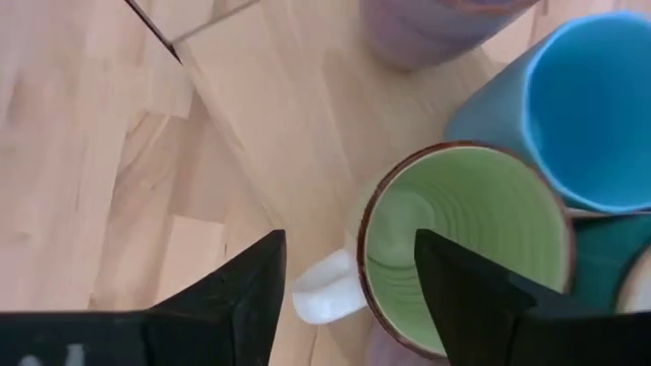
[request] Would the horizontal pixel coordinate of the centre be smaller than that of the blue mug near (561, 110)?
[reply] yes
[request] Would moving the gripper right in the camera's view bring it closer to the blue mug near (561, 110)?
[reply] yes
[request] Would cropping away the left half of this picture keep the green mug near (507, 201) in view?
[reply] yes
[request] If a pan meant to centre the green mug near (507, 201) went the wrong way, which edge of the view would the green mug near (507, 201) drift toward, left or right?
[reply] right
